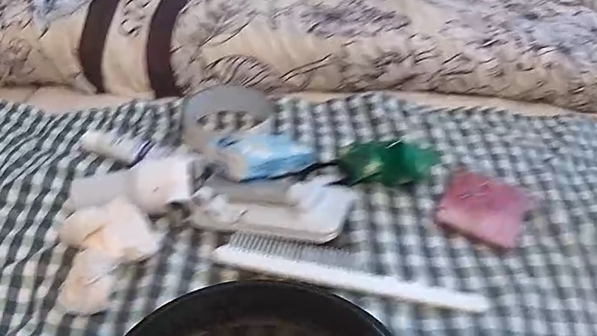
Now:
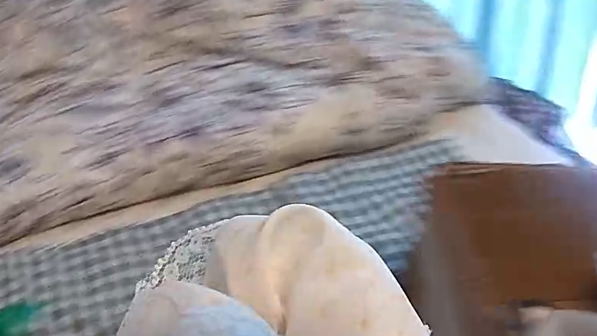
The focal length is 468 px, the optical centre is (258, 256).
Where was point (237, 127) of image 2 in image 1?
out of view
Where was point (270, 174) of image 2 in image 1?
out of view
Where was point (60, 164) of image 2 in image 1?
[439, 31]
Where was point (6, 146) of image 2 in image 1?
out of view
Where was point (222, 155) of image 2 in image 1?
[587, 80]
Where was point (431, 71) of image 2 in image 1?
out of view
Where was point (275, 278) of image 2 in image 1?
out of view
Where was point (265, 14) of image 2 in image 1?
out of view
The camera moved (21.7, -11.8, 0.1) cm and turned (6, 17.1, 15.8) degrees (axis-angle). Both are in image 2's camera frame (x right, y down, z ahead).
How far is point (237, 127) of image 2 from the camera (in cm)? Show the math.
In image 1: out of view, so can't triangulate
Depth by eye ≈ 53.8 cm
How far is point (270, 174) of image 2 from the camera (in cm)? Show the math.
In image 1: out of view, so can't triangulate
Depth by eye ≈ 55.2 cm
